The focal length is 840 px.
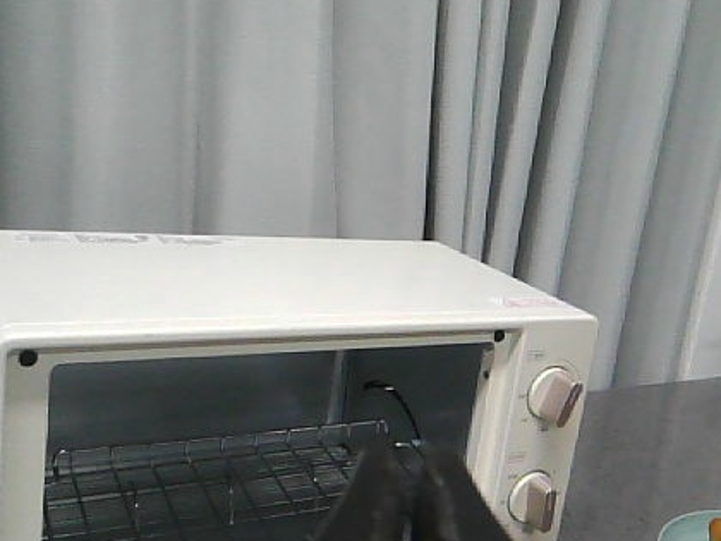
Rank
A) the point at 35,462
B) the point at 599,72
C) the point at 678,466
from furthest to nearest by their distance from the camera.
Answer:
the point at 599,72, the point at 678,466, the point at 35,462

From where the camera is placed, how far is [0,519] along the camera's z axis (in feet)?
1.33

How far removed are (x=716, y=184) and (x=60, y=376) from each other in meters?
0.84

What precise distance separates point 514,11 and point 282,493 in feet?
1.65

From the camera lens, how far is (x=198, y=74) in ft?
2.37

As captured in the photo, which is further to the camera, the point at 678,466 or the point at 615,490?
the point at 678,466

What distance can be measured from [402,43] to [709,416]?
54.2 centimetres

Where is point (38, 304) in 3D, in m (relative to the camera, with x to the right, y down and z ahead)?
(-0.154, 0.017, 0.421)

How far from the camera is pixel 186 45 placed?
27.96 inches

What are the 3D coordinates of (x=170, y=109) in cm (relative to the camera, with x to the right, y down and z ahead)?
(-15.6, -13.3, 71.1)

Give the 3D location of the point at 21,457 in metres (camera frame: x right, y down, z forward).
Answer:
(-0.155, 0.086, 0.404)

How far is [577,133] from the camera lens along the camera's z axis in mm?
866

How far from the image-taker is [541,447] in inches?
21.40

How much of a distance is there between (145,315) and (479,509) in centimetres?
35.4

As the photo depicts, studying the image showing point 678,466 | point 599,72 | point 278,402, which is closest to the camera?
point 278,402

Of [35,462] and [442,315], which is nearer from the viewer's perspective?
[35,462]

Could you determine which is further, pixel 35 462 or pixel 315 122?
pixel 315 122

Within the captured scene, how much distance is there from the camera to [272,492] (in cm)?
60.8

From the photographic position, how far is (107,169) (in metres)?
0.68

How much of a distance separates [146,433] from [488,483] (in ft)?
0.92

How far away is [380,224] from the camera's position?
0.82 metres

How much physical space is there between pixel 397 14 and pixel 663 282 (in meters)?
0.48

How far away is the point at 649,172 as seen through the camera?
93.4cm
